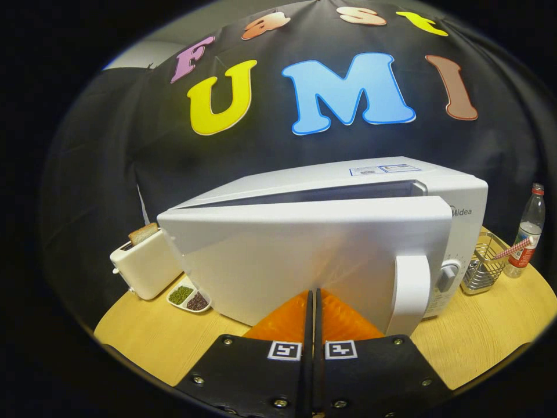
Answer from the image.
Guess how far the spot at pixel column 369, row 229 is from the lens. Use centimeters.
Around 9.5 cm.
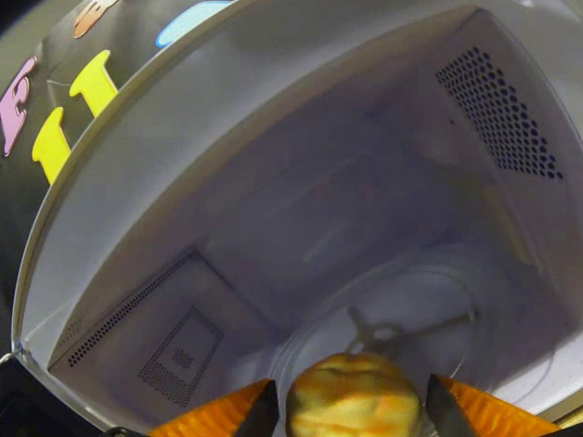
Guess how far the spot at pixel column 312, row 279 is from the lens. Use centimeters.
Around 28.3 cm.
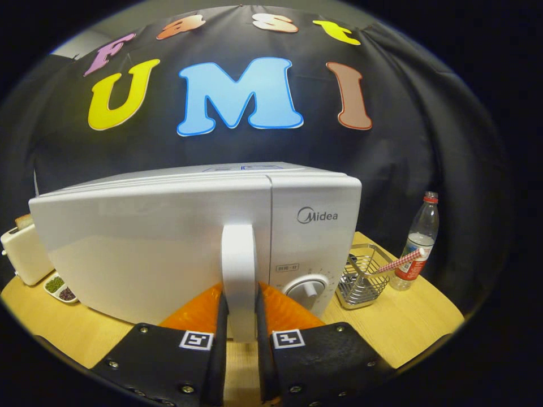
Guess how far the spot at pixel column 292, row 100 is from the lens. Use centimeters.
Around 44.1 cm.
